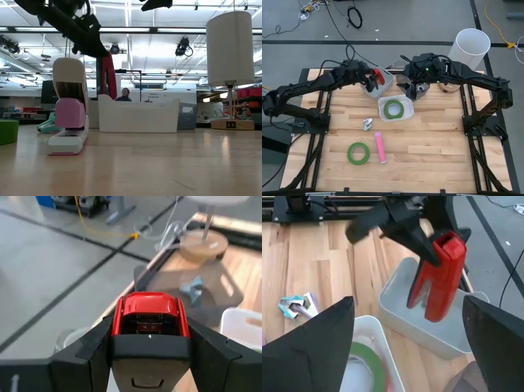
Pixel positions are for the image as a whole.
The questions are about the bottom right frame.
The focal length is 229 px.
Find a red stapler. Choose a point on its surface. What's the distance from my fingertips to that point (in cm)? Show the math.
Where the fingertips would meet: at (411, 305), depth ~ 10.9 cm
Red stapler: at (440, 276), depth ~ 29.3 cm
Forward = object depth - fingertip depth = 29.3 - 10.9 = 18.4 cm
Right of the fingertips ~ 5.4 cm
Down from the fingertips ~ -0.5 cm
Straight-line distance = sqrt(forward**2 + right**2 + down**2) = sqrt(18.4**2 + 5.4**2 + (-0.5)**2) = 19.2 cm
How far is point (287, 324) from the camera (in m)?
0.44
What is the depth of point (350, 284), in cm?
51.5
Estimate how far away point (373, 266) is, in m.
0.55
